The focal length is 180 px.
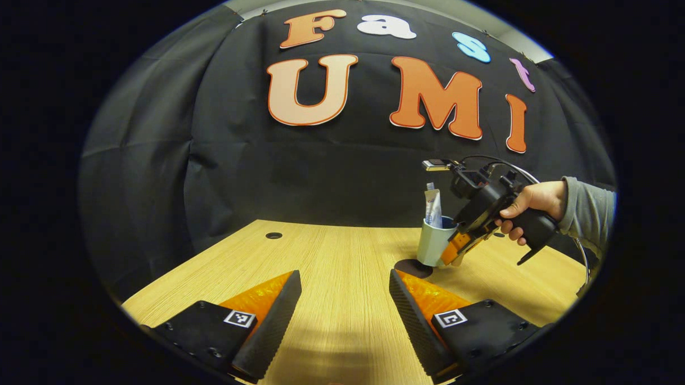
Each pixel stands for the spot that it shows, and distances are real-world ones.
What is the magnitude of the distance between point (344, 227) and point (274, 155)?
0.375 metres

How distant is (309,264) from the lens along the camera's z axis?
406mm

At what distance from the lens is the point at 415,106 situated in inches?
19.20

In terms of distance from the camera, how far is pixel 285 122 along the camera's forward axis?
0.523 metres

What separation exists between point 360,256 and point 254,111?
628 millimetres

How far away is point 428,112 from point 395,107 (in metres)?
0.113

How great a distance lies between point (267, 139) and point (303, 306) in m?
0.555

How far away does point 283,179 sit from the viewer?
59.4cm

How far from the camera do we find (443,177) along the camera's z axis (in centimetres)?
56.5

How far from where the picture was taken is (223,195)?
0.592 meters

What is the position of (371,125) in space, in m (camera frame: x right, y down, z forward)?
(0.089, -0.239, 0.522)

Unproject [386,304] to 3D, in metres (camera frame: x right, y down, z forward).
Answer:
(0.083, 0.242, 0.275)

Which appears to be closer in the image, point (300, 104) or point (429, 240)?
point (429, 240)

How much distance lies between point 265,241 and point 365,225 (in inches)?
13.75

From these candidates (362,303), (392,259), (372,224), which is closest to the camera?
(362,303)

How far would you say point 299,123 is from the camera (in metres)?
0.522

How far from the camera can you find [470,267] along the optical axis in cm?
35.2

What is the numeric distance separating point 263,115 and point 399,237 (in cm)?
66.6

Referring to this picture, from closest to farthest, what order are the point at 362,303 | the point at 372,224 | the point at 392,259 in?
the point at 362,303 < the point at 392,259 < the point at 372,224

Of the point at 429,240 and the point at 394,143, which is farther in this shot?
the point at 394,143

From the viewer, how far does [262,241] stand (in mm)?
504

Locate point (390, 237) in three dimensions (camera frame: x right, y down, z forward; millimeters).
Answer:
(163, 173, 574)

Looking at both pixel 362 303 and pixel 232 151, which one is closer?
pixel 362 303
